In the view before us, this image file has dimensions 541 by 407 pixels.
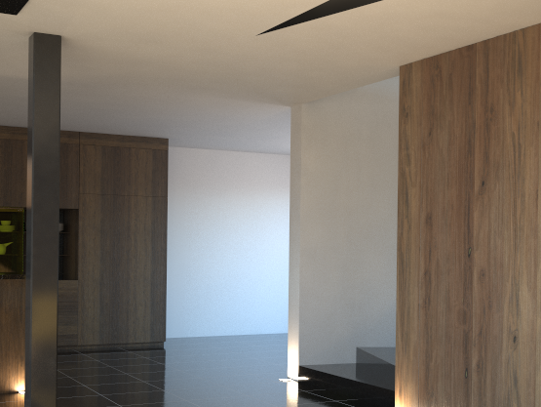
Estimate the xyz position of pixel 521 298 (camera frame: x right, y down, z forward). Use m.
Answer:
(1.57, 0.59, 5.30)

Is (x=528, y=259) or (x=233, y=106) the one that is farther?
(x=233, y=106)

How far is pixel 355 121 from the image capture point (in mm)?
8631

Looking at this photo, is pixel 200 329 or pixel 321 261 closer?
pixel 321 261

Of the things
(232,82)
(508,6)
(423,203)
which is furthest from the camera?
(232,82)

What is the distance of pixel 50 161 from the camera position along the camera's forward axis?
5.87 m

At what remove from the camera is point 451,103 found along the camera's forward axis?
19.8 ft

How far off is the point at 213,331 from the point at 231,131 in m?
3.37

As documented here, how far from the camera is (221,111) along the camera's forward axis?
9.06 m

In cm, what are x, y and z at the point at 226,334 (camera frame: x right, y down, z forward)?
(-64, 191, 1261)

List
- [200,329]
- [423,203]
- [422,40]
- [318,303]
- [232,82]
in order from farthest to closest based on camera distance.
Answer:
[200,329]
[318,303]
[232,82]
[423,203]
[422,40]

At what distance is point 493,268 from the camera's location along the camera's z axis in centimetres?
555

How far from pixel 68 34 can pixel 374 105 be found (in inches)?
143

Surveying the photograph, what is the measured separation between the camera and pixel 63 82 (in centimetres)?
764

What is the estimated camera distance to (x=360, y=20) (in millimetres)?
5325

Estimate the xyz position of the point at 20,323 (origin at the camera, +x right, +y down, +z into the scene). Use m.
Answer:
(-2.18, 1.06, 7.69)

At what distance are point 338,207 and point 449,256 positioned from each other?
2.66m

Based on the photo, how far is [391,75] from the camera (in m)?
6.99

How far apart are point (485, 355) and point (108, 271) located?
253 inches

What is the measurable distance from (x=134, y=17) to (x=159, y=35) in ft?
1.53

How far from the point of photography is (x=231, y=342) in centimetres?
1174

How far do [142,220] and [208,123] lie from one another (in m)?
1.92

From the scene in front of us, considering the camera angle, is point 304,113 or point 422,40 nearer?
point 422,40
